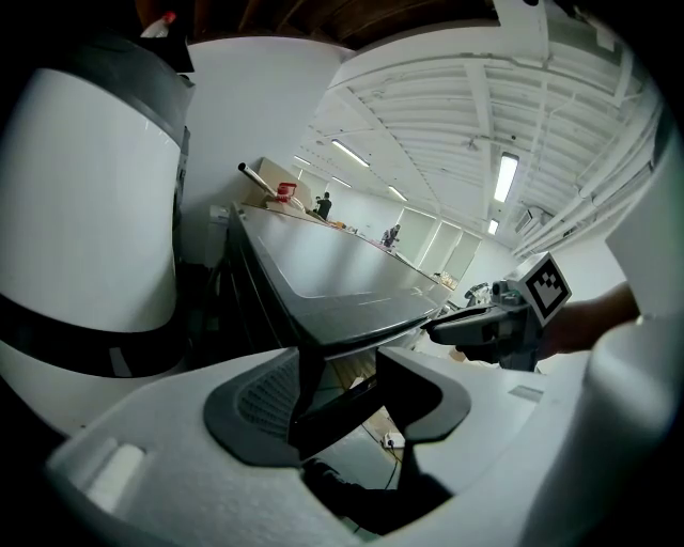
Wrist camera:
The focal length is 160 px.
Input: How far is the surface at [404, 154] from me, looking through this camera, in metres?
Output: 2.85
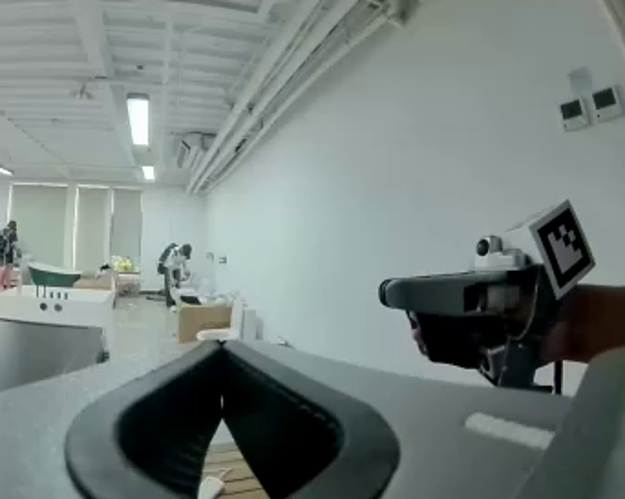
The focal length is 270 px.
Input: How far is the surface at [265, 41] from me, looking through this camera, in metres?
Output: 1.72
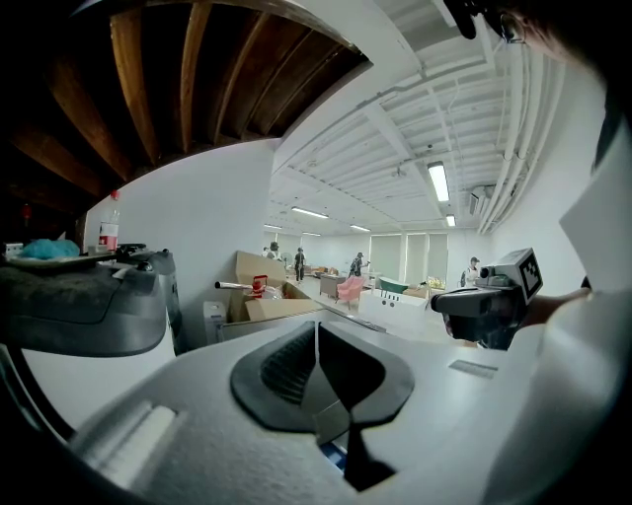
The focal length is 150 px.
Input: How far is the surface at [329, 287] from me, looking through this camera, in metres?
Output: 5.01
